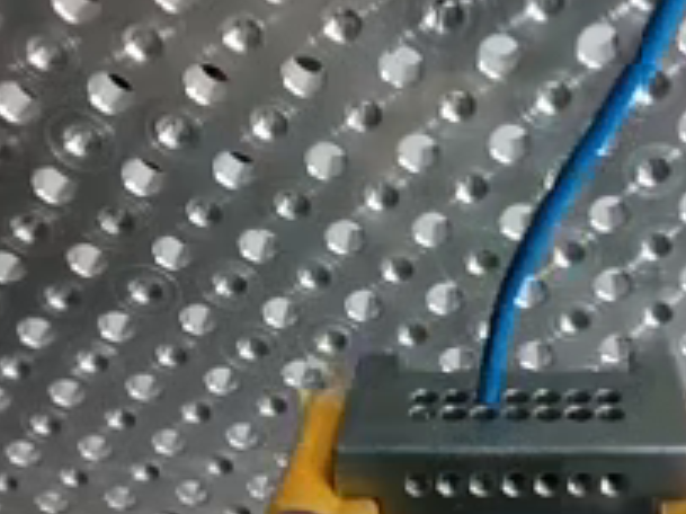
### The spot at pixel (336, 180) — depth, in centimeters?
It's about 22.6 centimeters away.

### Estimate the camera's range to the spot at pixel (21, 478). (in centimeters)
Approximately 29.6 centimeters.

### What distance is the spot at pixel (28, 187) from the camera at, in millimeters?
It's about 238 millimeters away.

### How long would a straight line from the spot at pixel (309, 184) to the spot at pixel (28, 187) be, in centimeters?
Around 6.1 centimeters, point to point.

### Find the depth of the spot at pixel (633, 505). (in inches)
4.4 inches, roughly.

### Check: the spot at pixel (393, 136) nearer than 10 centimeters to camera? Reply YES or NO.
NO.

